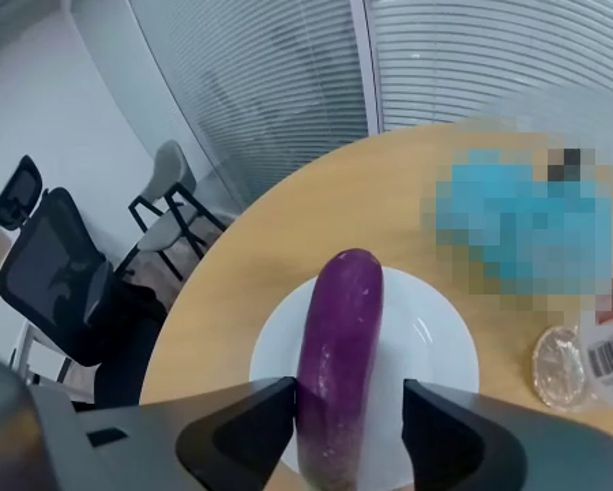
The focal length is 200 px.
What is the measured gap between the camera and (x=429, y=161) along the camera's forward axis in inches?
10.55

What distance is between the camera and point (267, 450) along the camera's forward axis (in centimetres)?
6.1

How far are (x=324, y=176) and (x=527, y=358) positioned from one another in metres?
0.32

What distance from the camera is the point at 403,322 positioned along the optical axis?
12.6 cm

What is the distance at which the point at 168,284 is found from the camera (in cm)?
156.3

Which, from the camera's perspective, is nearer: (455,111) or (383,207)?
(383,207)

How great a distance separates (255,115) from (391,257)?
0.94m

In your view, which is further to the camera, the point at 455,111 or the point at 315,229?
the point at 455,111

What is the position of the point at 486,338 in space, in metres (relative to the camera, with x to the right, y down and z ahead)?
(0.127, 0.063, 0.100)

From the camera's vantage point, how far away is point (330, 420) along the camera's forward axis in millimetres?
73

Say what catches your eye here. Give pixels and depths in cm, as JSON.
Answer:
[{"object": "eggplant", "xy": [338, 343], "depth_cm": 8.8}, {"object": "white plate", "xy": [446, 343], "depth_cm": 10.3}]

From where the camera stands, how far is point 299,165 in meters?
0.94

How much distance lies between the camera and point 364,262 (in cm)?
10.8

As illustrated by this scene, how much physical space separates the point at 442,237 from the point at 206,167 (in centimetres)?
161.7

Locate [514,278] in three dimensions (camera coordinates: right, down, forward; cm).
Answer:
(16.7, 2.0, 11.4)

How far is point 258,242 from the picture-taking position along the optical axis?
0.826 ft

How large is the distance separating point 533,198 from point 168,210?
1.75 metres

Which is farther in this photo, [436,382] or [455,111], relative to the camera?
[455,111]
